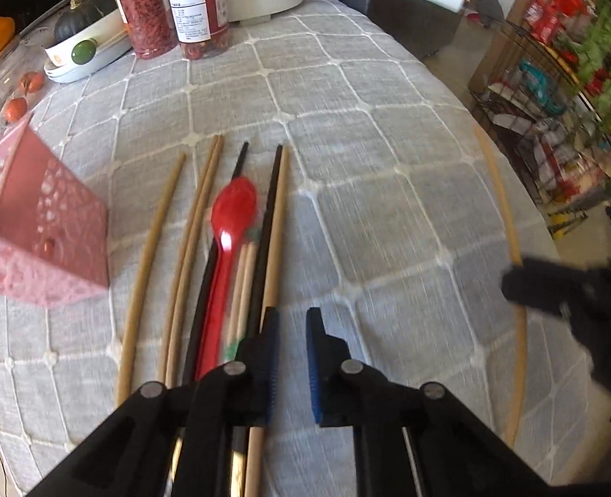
What depth would a depth sensor at the camera report for the point at (x=498, y=310)? Measure in centimetres. Just the number. -> 14.9
Given the point at (x=235, y=342) and the point at (x=348, y=81), return the one closer to the camera. -> point at (x=235, y=342)
Estimate depth: the point at (x=215, y=198). Measure in centimetres. Just the number. -> 16.6
For this image, determine the depth of the point at (x=68, y=269). Measure in centimetres. Just the number. -> 10.1
Which has the larger distance to the camera, the point at (x=158, y=303) or the point at (x=221, y=117)? -> point at (x=221, y=117)
